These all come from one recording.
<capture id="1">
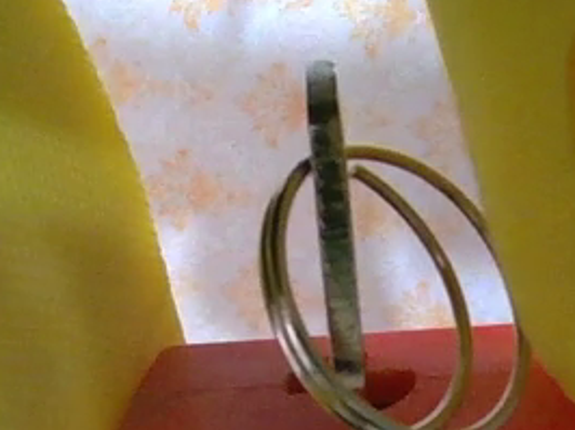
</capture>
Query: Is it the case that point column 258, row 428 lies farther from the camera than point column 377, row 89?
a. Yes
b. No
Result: b
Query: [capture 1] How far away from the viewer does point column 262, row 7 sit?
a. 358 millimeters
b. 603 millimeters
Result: b
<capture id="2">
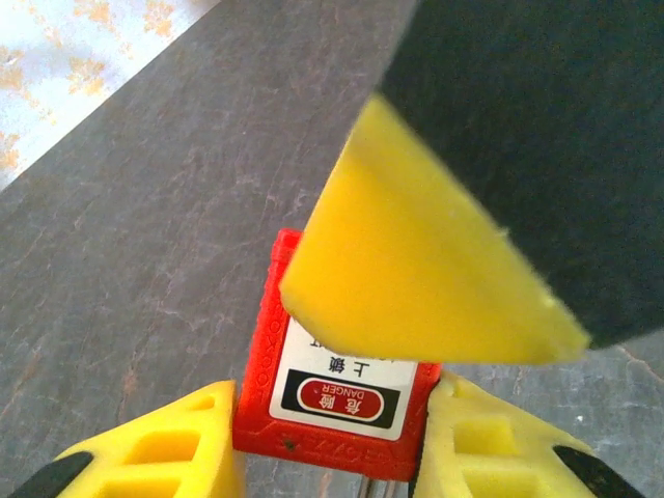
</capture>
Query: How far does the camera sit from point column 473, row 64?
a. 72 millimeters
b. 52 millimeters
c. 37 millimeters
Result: c
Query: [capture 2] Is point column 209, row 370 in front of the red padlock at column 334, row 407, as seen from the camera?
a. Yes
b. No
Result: b
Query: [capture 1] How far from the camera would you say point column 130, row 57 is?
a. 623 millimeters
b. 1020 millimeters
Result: a
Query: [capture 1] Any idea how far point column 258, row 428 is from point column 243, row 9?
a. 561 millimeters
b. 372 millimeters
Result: a
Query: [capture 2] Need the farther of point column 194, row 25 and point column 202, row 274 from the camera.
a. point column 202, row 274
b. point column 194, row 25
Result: b
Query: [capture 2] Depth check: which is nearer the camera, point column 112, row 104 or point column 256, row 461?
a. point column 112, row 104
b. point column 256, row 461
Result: b
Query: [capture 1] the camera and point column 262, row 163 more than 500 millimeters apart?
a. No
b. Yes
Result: b
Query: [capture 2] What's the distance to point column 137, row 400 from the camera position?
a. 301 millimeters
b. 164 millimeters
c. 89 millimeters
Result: a
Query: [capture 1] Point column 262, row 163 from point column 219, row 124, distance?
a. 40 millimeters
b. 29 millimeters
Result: a
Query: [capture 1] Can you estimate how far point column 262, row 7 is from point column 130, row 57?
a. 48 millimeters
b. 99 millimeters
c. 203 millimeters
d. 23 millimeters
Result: b
